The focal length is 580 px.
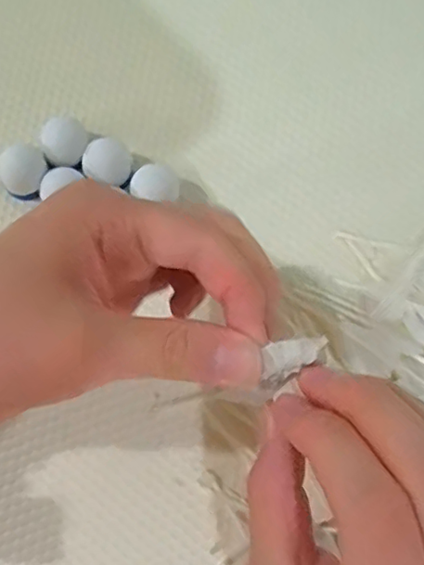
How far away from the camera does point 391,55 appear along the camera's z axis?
14.25 inches

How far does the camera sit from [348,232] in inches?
12.86

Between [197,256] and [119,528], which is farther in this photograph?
[119,528]

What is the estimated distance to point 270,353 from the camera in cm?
19.3

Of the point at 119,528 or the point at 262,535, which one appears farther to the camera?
the point at 119,528

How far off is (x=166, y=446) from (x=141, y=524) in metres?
0.040

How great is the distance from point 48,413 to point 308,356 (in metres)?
0.154

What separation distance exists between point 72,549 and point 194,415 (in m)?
0.088

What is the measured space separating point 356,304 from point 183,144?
0.131 meters

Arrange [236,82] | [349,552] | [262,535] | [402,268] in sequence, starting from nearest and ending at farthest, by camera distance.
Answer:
1. [349,552]
2. [262,535]
3. [402,268]
4. [236,82]

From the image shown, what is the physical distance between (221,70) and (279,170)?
0.237 feet

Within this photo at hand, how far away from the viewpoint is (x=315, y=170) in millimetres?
337

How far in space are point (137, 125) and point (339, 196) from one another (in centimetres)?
11.9

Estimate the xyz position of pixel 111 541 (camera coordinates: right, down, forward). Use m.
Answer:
(-0.048, 0.125, 0.265)

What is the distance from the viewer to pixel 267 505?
7.59 inches

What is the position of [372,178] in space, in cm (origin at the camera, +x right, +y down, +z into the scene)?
(8.8, -5.6, 33.9)

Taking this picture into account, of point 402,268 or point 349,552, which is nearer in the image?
point 349,552

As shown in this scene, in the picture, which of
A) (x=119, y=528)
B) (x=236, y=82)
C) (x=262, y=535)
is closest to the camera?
(x=262, y=535)

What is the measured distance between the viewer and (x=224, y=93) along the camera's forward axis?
0.351 m

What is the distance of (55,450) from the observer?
0.911 ft

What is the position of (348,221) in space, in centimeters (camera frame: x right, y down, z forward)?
(7.3, -3.2, 32.9)

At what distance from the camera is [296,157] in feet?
1.112

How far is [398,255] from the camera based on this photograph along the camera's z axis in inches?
12.67
